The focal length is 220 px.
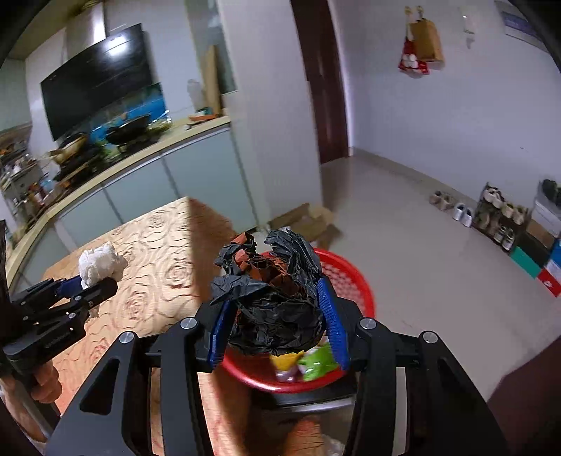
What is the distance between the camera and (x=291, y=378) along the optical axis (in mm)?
267

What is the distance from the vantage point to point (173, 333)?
0.068m

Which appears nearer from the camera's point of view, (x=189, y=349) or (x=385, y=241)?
(x=189, y=349)

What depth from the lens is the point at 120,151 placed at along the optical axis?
3.318 ft

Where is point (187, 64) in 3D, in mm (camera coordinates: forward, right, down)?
(1085, -646, -1174)

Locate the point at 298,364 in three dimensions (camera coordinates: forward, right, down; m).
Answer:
(0.269, 0.028, 0.194)

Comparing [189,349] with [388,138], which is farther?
[388,138]

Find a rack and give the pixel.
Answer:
(498, 210)

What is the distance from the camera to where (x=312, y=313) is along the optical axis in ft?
0.348

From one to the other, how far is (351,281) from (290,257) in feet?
0.599

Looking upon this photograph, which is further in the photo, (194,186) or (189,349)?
(194,186)

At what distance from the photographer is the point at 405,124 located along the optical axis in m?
1.465

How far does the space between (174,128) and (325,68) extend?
1.488 m

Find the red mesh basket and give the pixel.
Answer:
(354,281)

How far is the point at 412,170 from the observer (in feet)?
5.340

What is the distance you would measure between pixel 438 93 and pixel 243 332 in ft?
6.031

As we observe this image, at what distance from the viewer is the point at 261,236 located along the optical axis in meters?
1.389

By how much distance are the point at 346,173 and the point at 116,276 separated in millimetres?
1998

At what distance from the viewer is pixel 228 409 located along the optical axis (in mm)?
159
